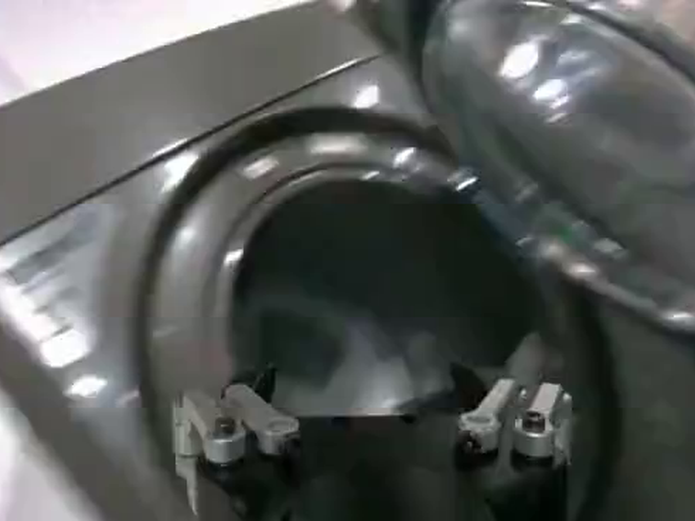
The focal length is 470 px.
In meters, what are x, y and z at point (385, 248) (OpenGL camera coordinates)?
(0.047, 0.015, -0.582)

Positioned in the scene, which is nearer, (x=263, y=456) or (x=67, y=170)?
(x=263, y=456)

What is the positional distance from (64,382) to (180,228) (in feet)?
0.57

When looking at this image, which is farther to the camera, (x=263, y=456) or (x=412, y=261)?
(x=412, y=261)

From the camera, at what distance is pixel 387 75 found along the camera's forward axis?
0.62 m

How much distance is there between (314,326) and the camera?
53.5cm

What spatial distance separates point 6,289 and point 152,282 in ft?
0.38

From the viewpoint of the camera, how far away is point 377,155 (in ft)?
1.94

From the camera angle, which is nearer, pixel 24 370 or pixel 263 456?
pixel 263 456

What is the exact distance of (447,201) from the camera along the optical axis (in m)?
0.60

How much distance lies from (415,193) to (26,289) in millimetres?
426

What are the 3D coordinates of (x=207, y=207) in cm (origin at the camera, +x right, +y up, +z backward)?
(-14.7, 5.5, -49.0)

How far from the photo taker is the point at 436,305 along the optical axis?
1.927 ft

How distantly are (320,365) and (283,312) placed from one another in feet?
0.24

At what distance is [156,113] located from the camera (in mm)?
499

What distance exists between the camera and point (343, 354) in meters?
0.54

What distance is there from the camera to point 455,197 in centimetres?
60.5

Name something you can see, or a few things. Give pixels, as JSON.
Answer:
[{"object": "door", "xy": [616, 156]}]
